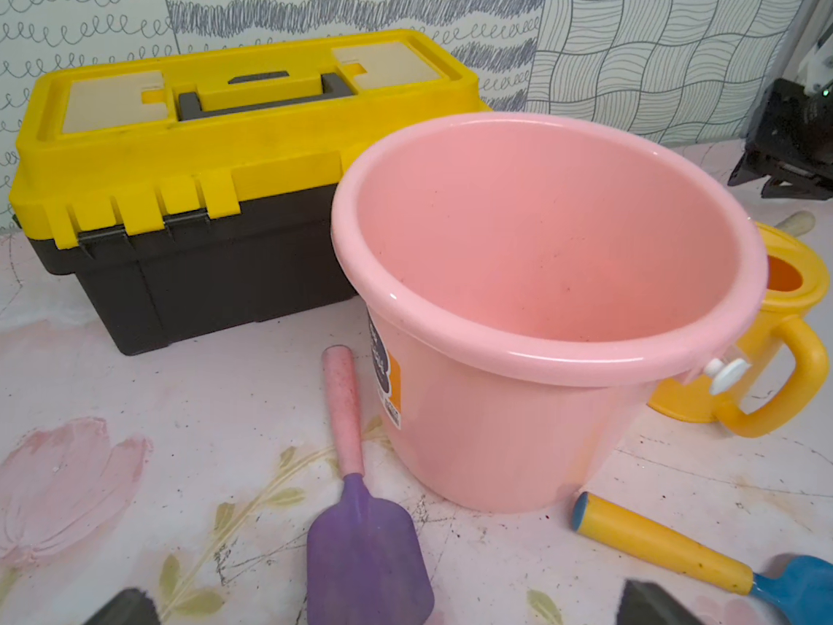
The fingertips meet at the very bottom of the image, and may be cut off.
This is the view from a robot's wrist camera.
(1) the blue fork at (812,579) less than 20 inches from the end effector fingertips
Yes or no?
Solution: Yes
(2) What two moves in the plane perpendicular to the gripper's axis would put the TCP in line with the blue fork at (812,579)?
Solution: Right by 10.2 inches and down by 6.7 inches
